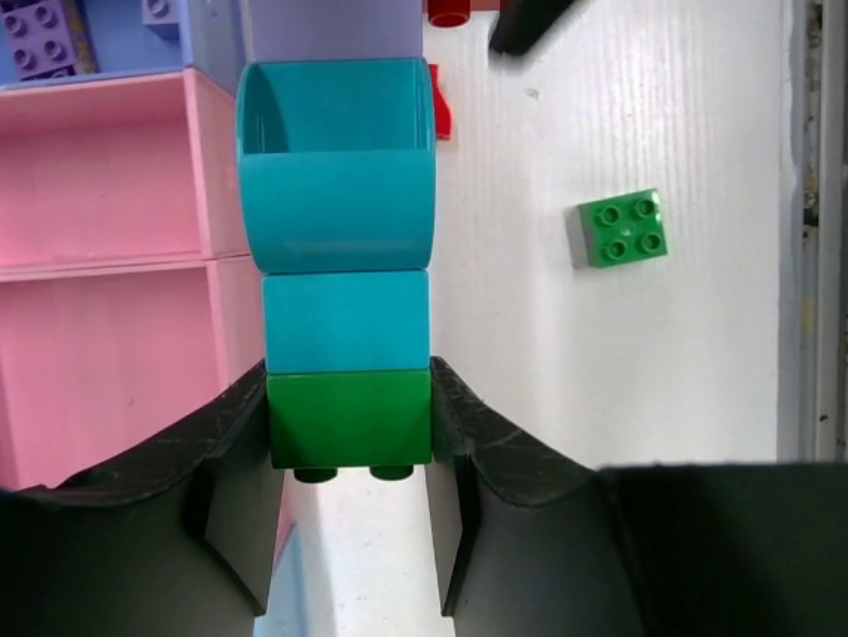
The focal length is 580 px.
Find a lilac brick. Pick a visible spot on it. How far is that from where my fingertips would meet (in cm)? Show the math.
Where the fingertips would meet: pixel (353, 368), depth ~ 14.9 cm
Lilac brick: pixel (320, 5), depth ~ 10.6 cm
Forward = object depth - fingertip depth = 10.6 - 14.9 = -4.3 cm
Right of the fingertips ~ -0.4 cm
Down from the fingertips ~ -7.1 cm
Total distance = sqrt(forward**2 + right**2 + down**2) = sqrt((-4.3)**2 + (-0.4)**2 + (-7.1)**2) = 8.3 cm
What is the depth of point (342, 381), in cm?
11.3
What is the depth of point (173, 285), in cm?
30.6
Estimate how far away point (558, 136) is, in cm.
28.4
